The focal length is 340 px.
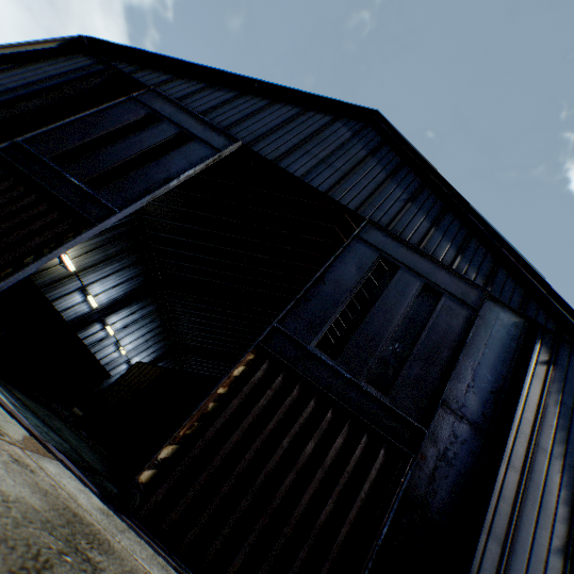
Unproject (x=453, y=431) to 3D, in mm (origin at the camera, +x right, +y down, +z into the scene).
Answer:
(4124, 3587, 8066)

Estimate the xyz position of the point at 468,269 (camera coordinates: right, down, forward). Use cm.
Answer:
(620, -57, 1142)

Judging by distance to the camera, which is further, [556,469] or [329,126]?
[329,126]

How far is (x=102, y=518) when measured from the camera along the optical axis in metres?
5.16

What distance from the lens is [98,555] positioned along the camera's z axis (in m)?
3.69

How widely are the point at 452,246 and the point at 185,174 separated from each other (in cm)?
950

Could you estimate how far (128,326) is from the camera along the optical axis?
31.2m

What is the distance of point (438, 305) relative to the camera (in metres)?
10.1

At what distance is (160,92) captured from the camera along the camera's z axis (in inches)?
561

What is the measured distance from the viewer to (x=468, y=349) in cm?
953

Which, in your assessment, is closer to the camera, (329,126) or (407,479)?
(407,479)

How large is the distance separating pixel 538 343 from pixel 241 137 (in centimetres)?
1264

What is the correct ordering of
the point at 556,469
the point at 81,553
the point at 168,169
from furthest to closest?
the point at 168,169
the point at 556,469
the point at 81,553

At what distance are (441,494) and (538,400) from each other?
4.14 m

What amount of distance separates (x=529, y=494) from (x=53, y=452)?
33.7 ft

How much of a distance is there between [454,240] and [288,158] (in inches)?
273

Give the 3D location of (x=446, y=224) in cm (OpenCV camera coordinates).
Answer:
(599, -232, 1264)

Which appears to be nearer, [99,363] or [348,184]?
[348,184]

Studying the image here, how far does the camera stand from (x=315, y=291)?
32.0ft

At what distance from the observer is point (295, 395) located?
7.94 m

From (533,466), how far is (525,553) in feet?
6.29

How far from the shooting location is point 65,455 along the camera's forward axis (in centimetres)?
737

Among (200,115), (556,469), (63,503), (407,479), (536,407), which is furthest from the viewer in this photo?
(200,115)
